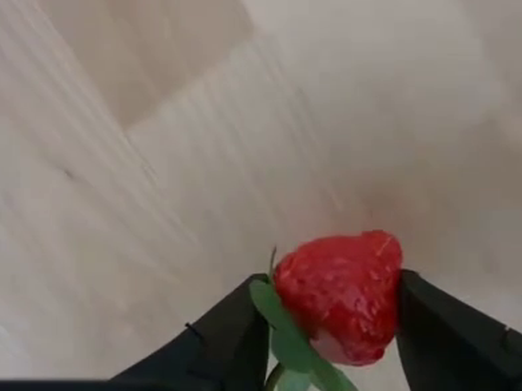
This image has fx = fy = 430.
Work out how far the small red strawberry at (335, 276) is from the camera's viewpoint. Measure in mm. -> 95 millimeters
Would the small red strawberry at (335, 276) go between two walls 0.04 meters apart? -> Yes
